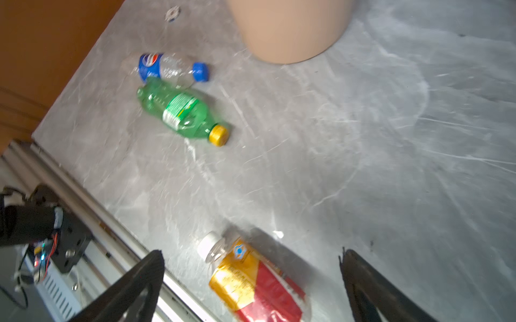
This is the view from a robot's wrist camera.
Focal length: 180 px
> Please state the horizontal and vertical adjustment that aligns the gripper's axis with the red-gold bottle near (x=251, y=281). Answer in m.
0.002 m right and 0.096 m down.
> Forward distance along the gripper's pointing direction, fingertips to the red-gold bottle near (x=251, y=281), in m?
0.045 m forward.
